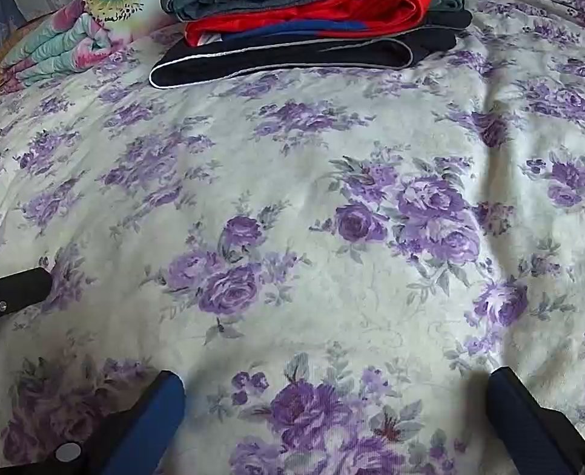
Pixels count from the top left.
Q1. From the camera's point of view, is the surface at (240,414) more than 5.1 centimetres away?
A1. Yes

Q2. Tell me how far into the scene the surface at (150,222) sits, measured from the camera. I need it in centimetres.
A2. ~16.7 centimetres

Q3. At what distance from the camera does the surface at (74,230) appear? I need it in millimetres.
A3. ~184 millimetres

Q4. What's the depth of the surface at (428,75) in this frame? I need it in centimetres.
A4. ~23.1 centimetres

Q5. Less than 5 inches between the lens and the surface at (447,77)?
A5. No

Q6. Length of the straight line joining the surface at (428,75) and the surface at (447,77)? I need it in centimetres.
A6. ~1.4 centimetres

